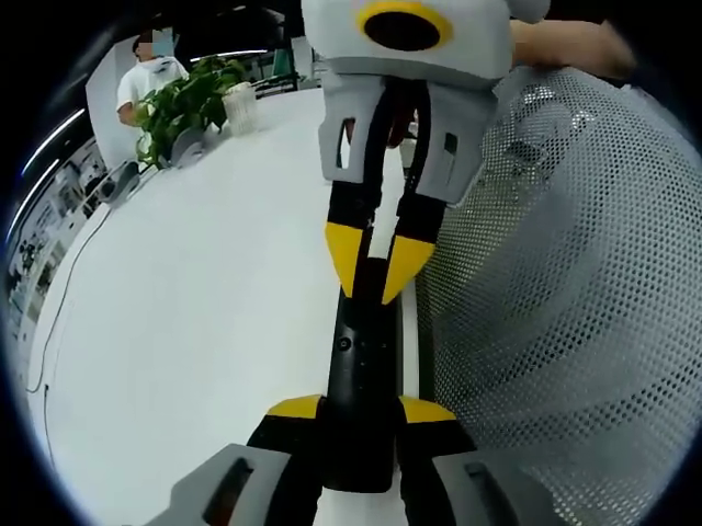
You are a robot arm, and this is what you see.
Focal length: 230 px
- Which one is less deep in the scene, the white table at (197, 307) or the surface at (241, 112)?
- the white table at (197, 307)
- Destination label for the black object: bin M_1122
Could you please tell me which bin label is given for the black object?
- M_1122
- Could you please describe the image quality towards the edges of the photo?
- The edges are dark and curved, with fisheye-style distortion.
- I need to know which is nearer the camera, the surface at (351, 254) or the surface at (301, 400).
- the surface at (301, 400)
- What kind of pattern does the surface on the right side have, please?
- A mesh of small holes
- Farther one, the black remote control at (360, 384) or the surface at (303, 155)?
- the surface at (303, 155)
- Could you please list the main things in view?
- Two grippers, black object, white table, mesh basket, plant, person
